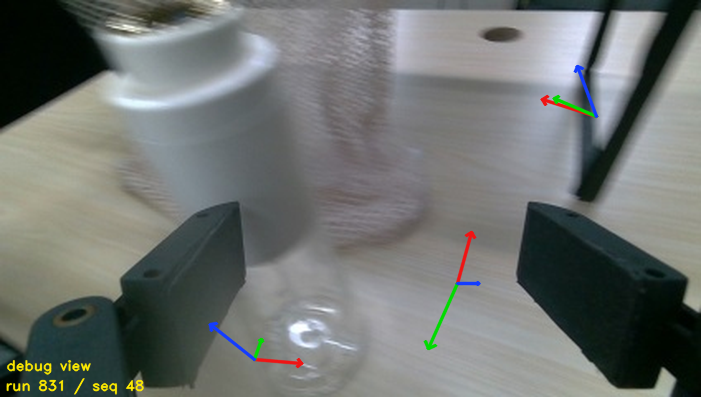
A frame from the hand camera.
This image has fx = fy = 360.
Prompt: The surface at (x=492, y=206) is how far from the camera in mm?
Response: about 256mm

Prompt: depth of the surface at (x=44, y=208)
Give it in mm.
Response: about 320mm

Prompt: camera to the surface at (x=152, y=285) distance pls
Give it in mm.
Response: about 62mm

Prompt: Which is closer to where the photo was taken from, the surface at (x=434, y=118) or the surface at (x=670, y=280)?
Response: the surface at (x=670, y=280)

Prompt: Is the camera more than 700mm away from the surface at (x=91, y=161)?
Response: no

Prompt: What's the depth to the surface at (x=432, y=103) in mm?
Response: about 361mm

